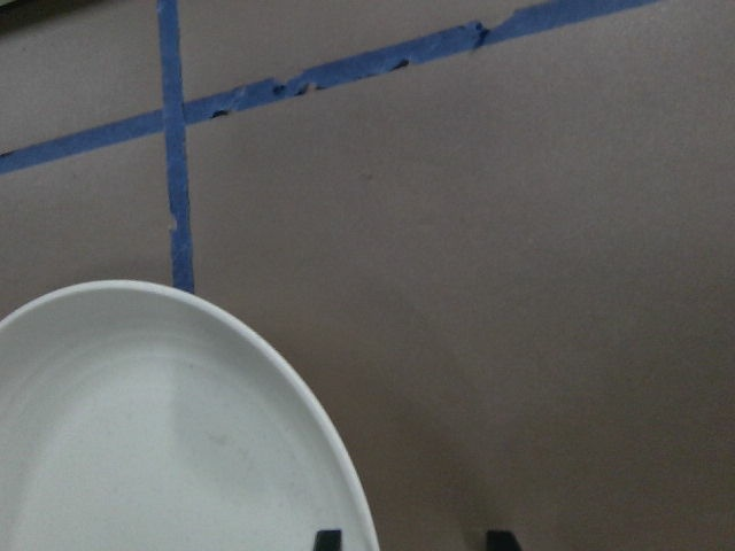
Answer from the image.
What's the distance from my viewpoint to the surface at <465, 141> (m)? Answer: About 0.183 meters
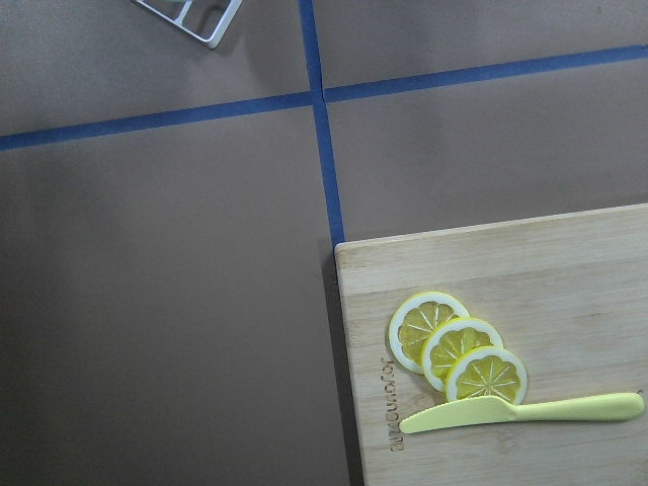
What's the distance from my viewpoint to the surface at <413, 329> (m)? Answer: About 0.337 meters
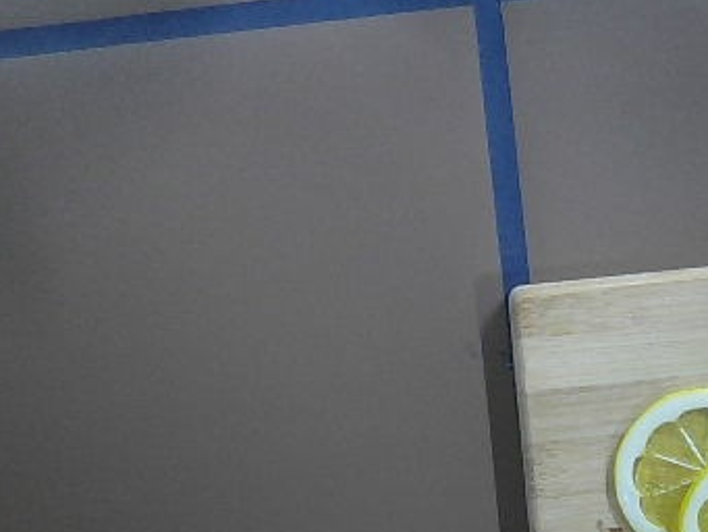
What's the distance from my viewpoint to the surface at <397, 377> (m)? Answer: About 0.356 meters
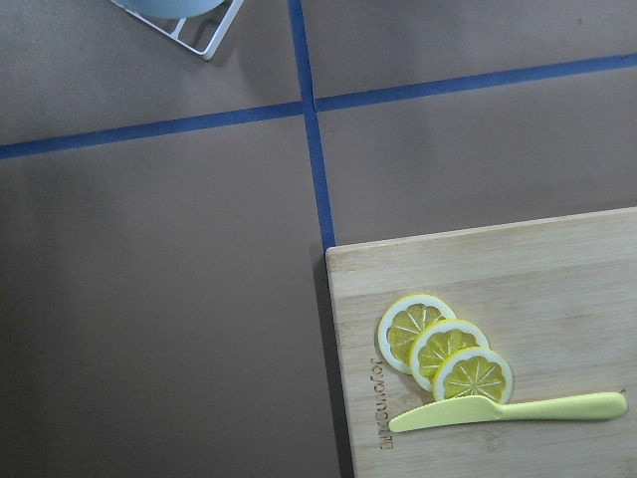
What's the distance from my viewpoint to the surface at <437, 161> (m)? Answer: About 0.352 meters
